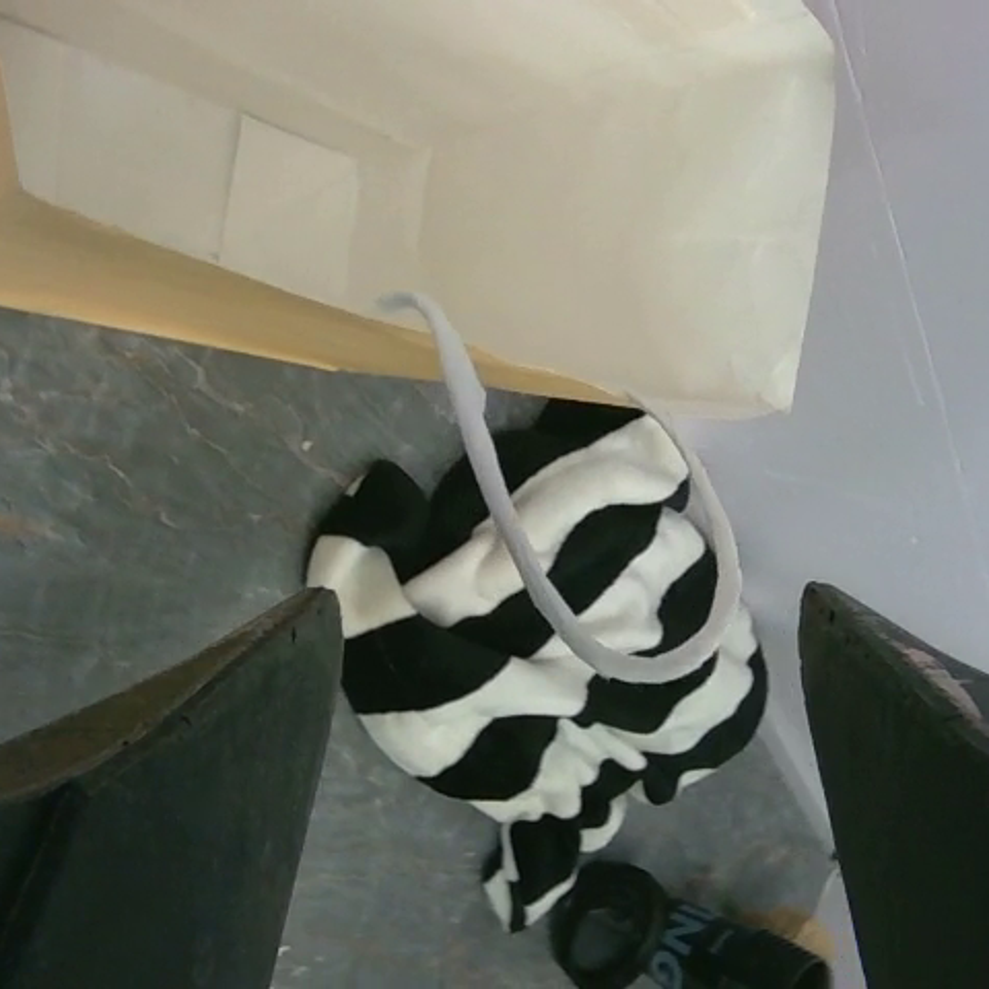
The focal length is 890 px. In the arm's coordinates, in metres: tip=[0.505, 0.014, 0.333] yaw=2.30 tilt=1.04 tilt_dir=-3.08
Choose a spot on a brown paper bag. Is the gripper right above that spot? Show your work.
Brown paper bag: at (182, 169)
Spot straight below the gripper: (8, 470)
Gap right in the image ≈ 0.078 m
Gap up in the image ≈ 0.130 m
Image right, in the arm's axes = (cos(yaw), sin(yaw)) = (cos(2.30), sin(2.30)) = (-0.666, 0.746)
Image up, in the arm's axes = (-sin(yaw), cos(yaw)) = (-0.746, -0.666)
Move = gap right × image right + gap up × image up = 0.078 × (-0.666, 0.746) + 0.130 × (-0.746, -0.666) = (-0.149, -0.028) m
Target = tip + move = (0.505, 0.014) + (-0.149, -0.028) = (0.356, -0.014) m
Distance to move = √((-0.149)² + (-0.028)²) = 0.152 m
Lined up (within 0.02 m)? 0.152 ≥ 0.02, so no
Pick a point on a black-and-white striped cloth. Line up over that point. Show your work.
Black-and-white striped cloth: at (534, 740)
Spot straight below the gripper: (8, 470)
Gap right in the image ≈ 0.250 m
Gap up in the image ≈ -0.180 m
Image right, in the arm's axes = (cos(yaw), sin(yaw)) = (cos(2.30), sin(2.30)) = (-0.666, 0.746)
Image up, in the arm's axes = (-sin(yaw), cos(yaw)) = (-0.746, -0.666)
Move = gap right × image right + gap up × image up = 0.250 × (-0.666, 0.746) + (-0.180) × (-0.746, -0.666) = (-0.032, 0.306) m
Target = tip + move = (0.505, 0.014) + (-0.032, 0.306) = (0.473, 0.320) m
Distance to move = √((-0.032)² + 0.306²) = 0.308 m
Lined up already (within 0.02 m)? 0.308 ≥ 0.02, so no
